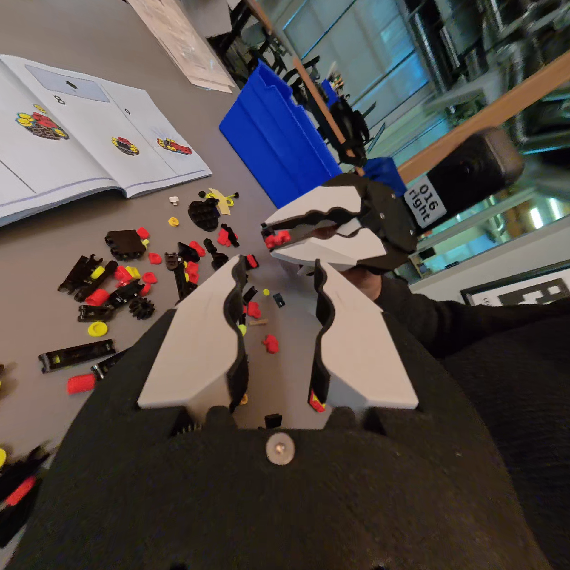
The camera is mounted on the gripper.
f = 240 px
depth to the open instruction booklet at (91, 138): 0.174 meters
range to the spot at pixel (424, 383): 0.068 meters
the spot at pixel (48, 193) camera depth: 0.120 meters
